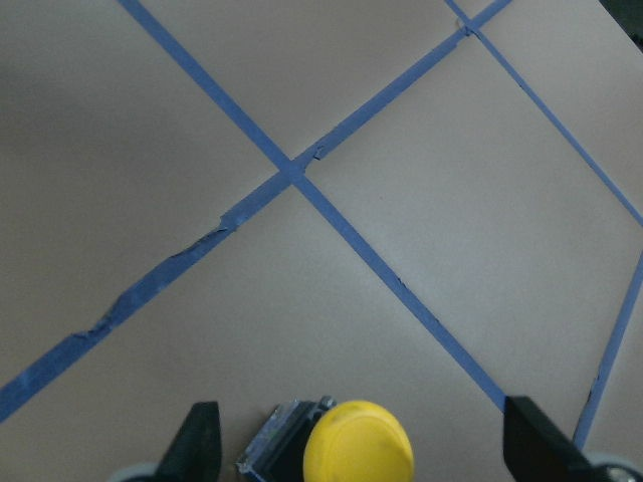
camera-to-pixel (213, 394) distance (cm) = 20.6
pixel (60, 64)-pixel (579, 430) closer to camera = pixel (60, 64)
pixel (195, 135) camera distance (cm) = 24.4
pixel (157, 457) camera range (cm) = 18.9
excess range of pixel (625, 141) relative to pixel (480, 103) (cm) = 7.6
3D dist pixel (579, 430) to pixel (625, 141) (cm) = 28.2
